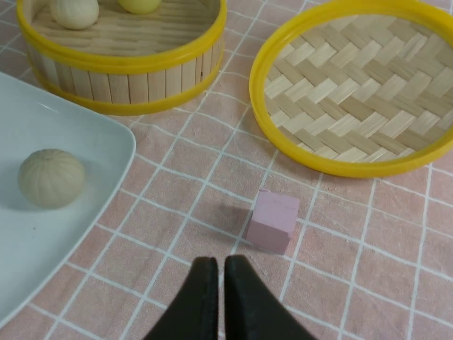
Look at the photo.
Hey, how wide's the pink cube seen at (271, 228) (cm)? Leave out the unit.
3.4
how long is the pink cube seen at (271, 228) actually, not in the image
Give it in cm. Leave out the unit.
4.8
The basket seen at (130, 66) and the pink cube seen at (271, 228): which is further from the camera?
basket
